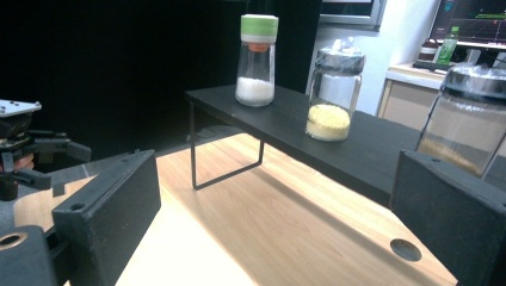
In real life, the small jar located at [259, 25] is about 13.1 cm long.
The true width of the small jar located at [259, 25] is 5.2 cm.
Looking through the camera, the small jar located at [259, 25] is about 37.1 cm away.
